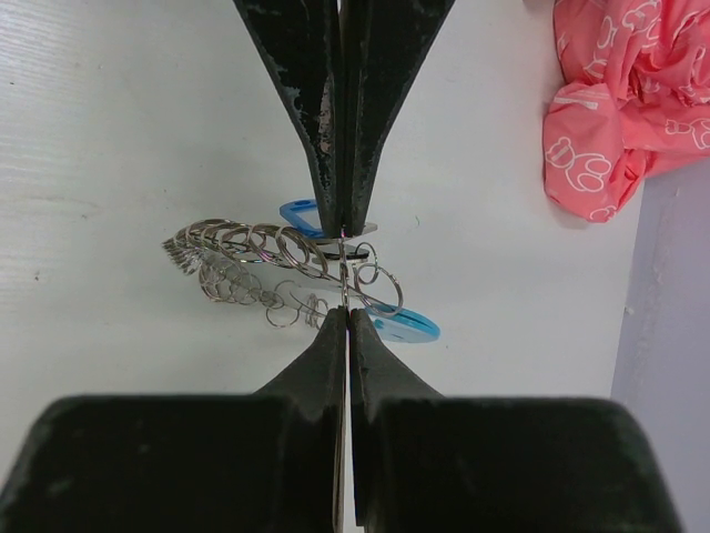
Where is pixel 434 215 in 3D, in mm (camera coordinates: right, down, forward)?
(69, -45, 376)

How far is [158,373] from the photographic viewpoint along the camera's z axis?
26.9cm

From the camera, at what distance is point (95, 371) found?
0.25 meters

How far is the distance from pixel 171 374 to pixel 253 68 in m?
0.20

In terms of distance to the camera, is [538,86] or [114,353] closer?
[114,353]

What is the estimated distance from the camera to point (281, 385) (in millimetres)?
83

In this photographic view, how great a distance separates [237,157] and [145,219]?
0.225 ft

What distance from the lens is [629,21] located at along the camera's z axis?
0.35 metres

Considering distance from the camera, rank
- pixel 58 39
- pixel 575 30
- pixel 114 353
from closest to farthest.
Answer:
pixel 58 39 < pixel 114 353 < pixel 575 30

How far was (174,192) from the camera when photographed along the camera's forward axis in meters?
0.26

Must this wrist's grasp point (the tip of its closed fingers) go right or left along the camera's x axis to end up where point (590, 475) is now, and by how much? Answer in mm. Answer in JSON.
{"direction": "right", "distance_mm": 19}

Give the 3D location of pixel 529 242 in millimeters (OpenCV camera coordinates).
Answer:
(184, -27, 454)

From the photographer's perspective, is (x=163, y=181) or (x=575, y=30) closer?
(x=163, y=181)

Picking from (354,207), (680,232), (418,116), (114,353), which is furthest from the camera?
(680,232)

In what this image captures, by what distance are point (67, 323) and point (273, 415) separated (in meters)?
0.26

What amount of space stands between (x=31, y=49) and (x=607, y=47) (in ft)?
1.40

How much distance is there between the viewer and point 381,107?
0.309 feet

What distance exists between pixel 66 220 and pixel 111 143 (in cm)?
4.9

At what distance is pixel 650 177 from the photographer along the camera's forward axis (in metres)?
0.57

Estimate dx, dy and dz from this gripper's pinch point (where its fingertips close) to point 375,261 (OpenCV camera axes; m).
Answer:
(0.018, -0.022, 0.184)

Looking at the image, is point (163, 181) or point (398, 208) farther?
point (398, 208)

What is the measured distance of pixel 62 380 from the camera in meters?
0.24

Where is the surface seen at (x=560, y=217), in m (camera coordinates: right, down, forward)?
(0.228, -0.056, 0.477)

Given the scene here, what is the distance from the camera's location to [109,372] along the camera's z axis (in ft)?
0.83

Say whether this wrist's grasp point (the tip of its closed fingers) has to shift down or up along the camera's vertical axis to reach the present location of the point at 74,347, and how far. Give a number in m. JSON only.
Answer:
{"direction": "down", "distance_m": 0.028}

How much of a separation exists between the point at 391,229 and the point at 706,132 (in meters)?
0.40

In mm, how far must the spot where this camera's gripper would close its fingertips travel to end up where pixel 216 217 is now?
160
